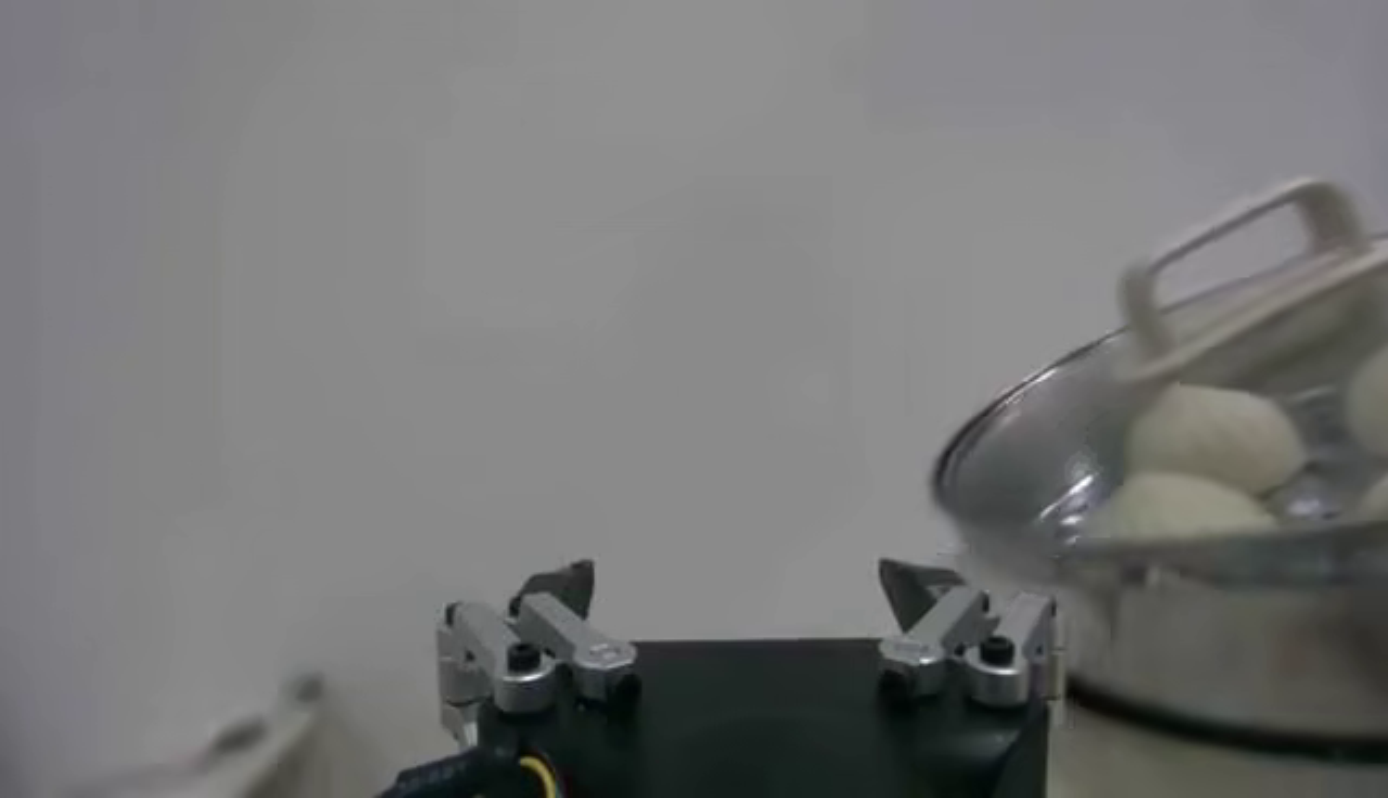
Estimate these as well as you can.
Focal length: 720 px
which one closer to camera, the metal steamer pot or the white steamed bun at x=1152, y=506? The metal steamer pot
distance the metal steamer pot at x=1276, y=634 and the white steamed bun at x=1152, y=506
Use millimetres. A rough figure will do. 83 millimeters
